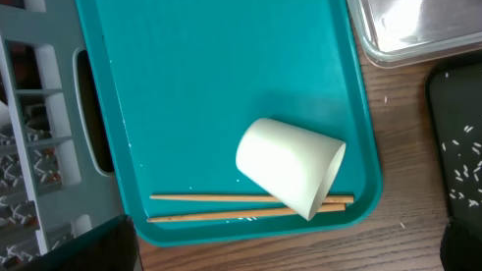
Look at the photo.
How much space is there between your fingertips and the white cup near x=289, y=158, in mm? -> 174 mm
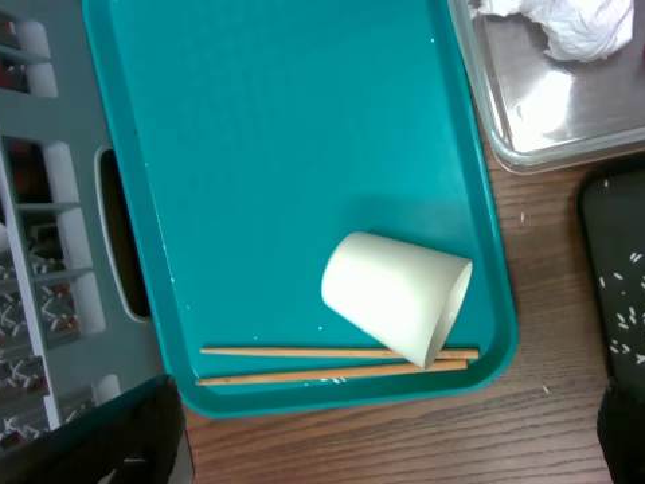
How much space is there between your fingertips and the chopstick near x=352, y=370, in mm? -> 261 mm
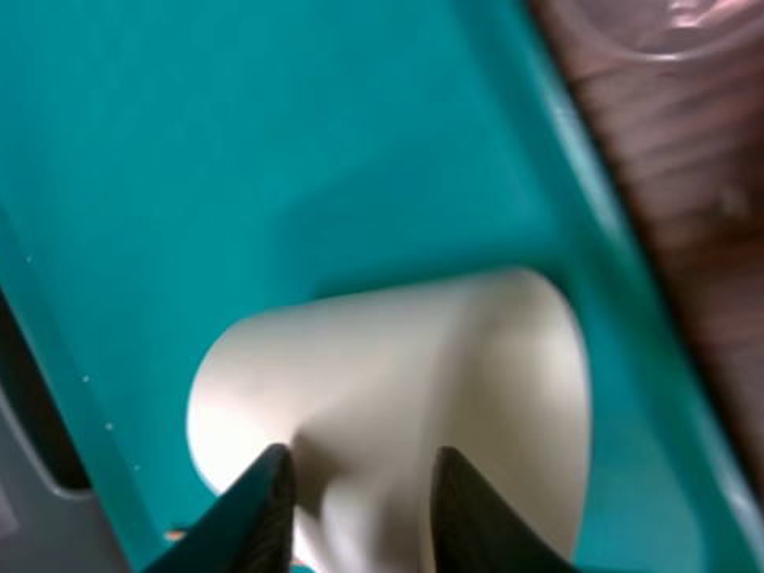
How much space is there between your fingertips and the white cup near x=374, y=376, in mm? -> 18 mm
